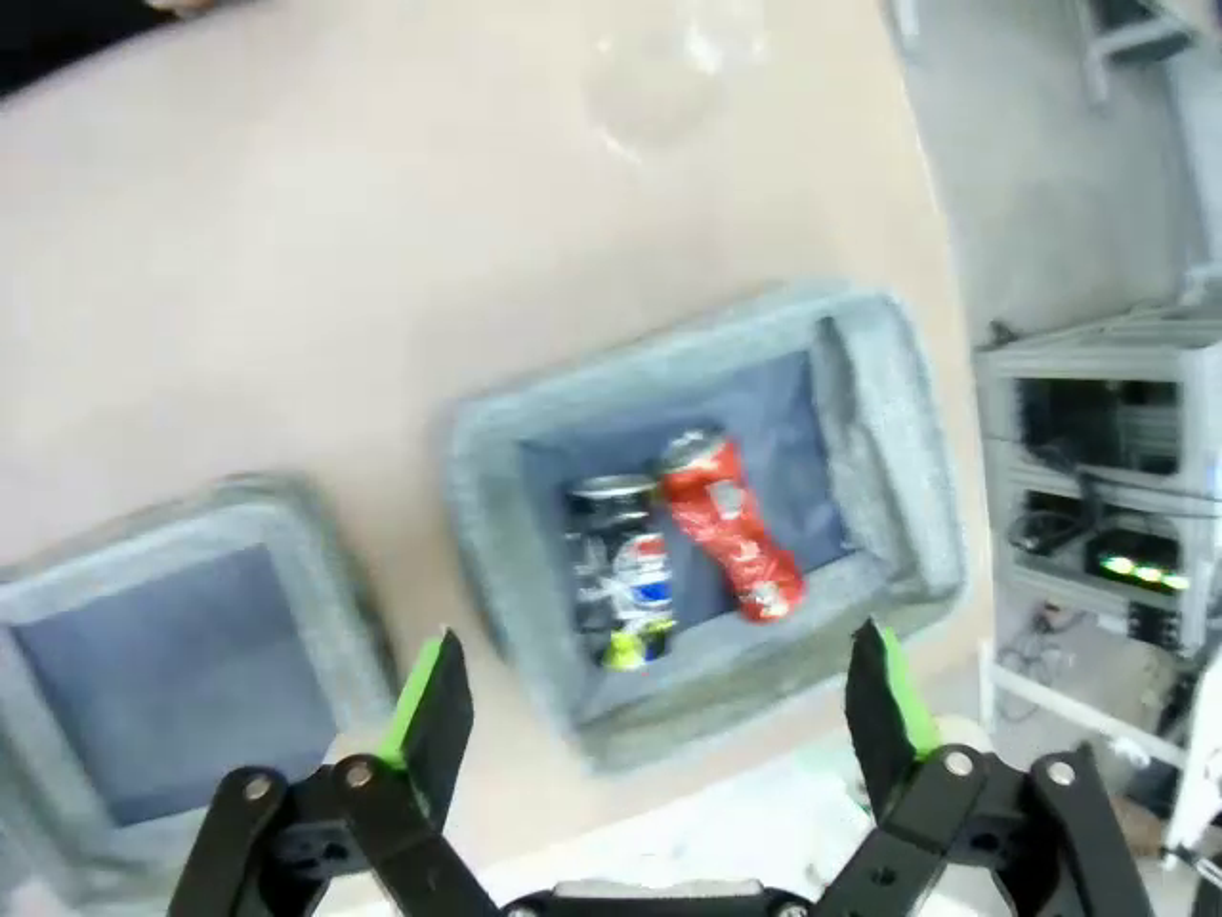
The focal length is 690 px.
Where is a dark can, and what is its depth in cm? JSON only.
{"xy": [617, 545], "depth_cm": 39.2}
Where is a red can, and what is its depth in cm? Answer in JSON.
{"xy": [715, 507], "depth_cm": 40.6}
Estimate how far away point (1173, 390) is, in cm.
134.8
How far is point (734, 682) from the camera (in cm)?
42.9
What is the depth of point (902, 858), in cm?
7.9
